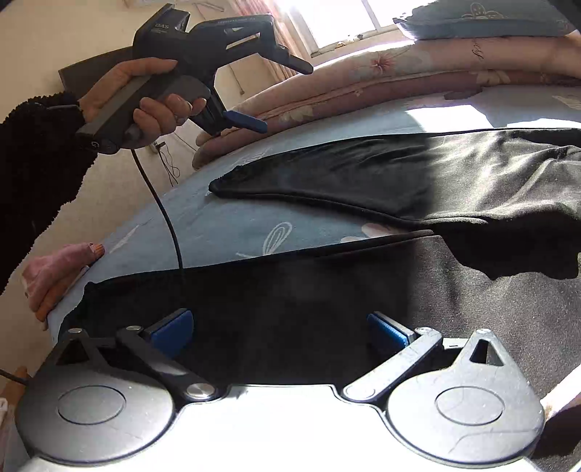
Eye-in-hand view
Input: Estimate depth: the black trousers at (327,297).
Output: 0.180m
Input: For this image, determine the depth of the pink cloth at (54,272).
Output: 0.535m
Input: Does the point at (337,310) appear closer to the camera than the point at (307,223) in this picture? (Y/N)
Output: Y
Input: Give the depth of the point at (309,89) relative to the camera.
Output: 0.866m
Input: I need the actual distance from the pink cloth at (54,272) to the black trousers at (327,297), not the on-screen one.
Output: 0.735m
